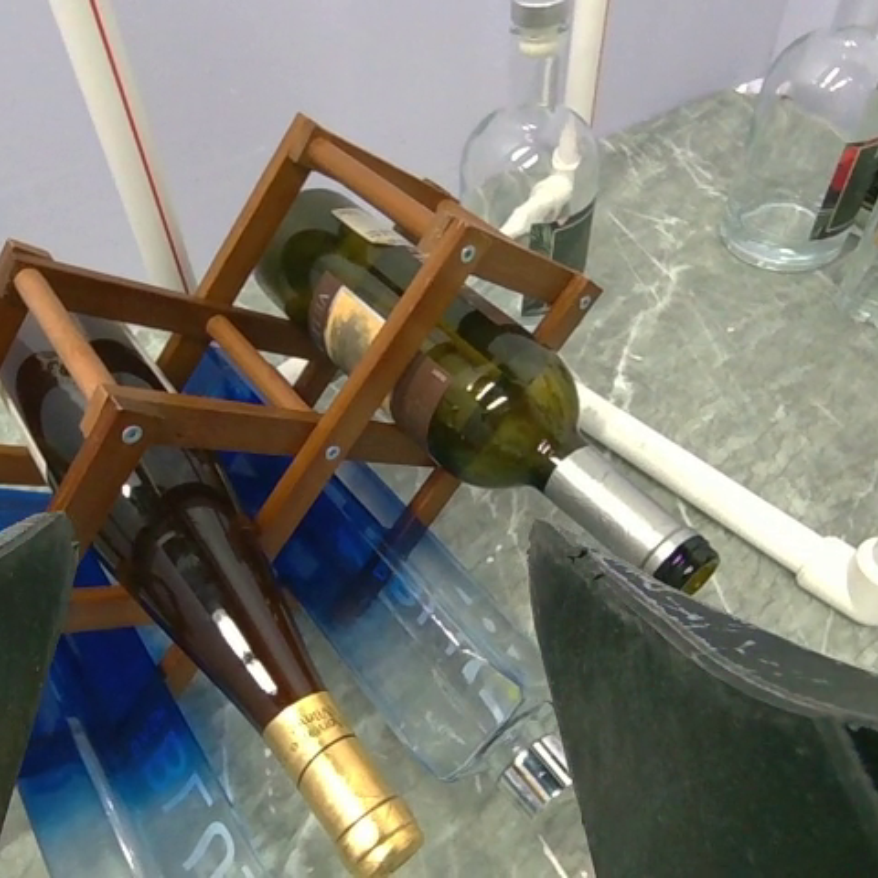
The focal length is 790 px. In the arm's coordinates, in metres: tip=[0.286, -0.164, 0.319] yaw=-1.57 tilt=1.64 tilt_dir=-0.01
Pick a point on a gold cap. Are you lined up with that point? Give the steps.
Gold cap: at (363, 813)
Going straight down, the gripper lands at: (364, 817)
Gap right in the picture ≈ 0.000 m
Gap up in the picture ≈ 0.002 m
Picture right, in the arm's axes = (cos(yaw), sin(yaw)) = (cos(-1.57), sin(-1.57)) = (0.001, -1.000)
Picture up, in the arm's axes = (-sin(yaw), cos(yaw)) = (1.000, 0.001)
Move = gap right * picture right + gap up * picture up = 0.000 * (0.001, -1.000) + 0.002 * (1.000, 0.001) = (0.002, 0.000) m
Target = tip + move = (0.286, -0.164) + (0.002, 0.000) = (0.288, -0.164) m
Length of the move = sqrt(0.002^2 + 0.000^2) = 0.002 m
Lined up (within 0.02 m)? 0.002 < 0.02, so yes
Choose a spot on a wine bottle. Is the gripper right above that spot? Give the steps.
Wine bottle: at (180, 549)
Going straight down, the gripper lands at: (364, 817)
Gap right in the picture ≈ -0.073 m
Gap up in the picture ≈ 0.104 m
Picture right, in the arm's axes = (cos(yaw), sin(yaw)) = (cos(-1.57), sin(-1.57)) = (0.001, -1.000)
Picture up, in the arm's axes = (-sin(yaw), cos(yaw)) = (1.000, 0.001)
Move = gap right * picture right + gap up * picture up = -0.073 * (0.001, -1.000) + 0.104 * (1.000, 0.001) = (0.104, 0.073) m
Target = tip + move = (0.286, -0.164) + (0.104, 0.073) = (0.390, -0.091) m
Length of the move = sqrt(0.104^2 + 0.073^2) = 0.127 m
Lined up (within 0.02 m)? 0.127 >= 0.02, so no
